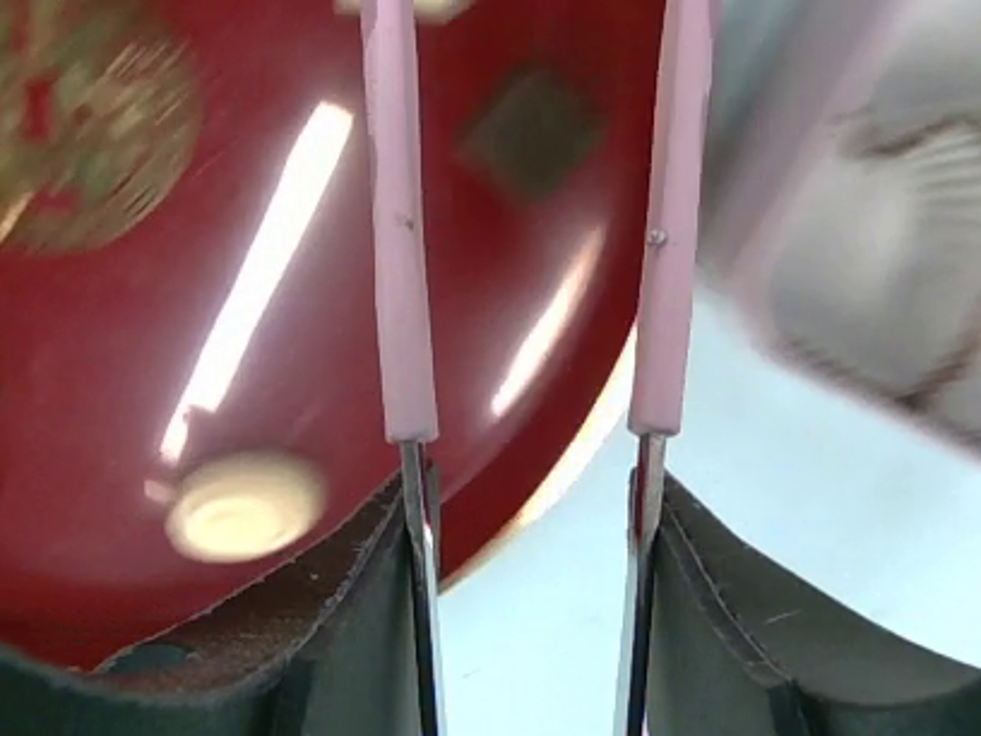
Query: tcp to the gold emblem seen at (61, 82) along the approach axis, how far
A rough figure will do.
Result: 105mm.
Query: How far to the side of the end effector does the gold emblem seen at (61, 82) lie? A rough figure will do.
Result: Left by 109mm.
